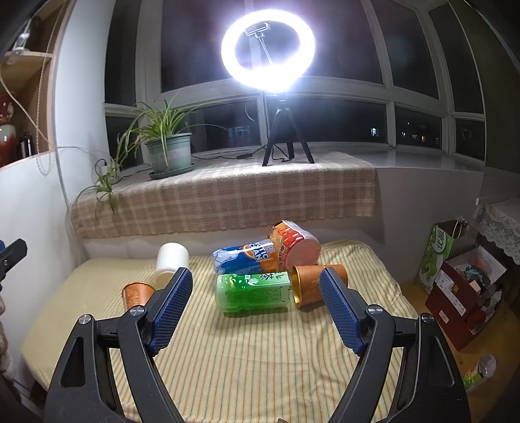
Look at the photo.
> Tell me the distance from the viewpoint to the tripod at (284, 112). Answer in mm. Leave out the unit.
456
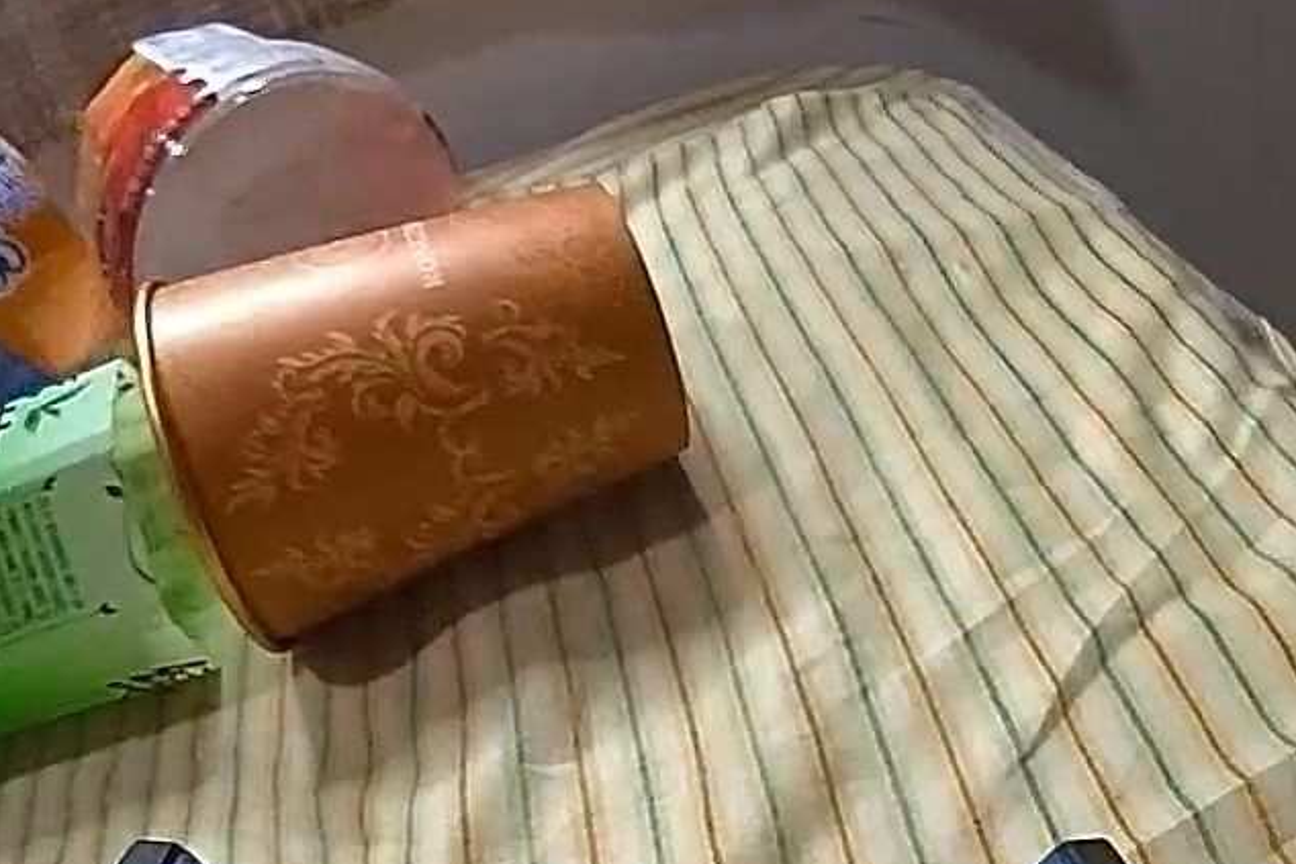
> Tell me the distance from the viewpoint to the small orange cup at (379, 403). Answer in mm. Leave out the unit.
195
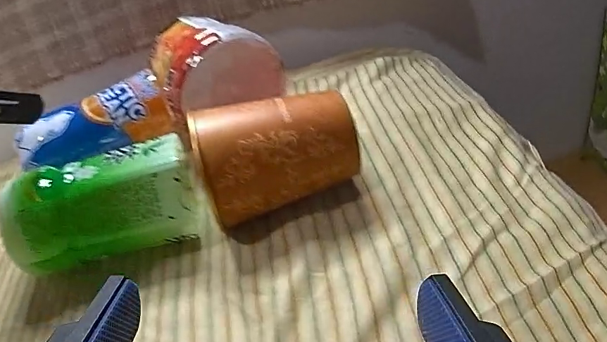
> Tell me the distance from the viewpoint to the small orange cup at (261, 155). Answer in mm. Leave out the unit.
216
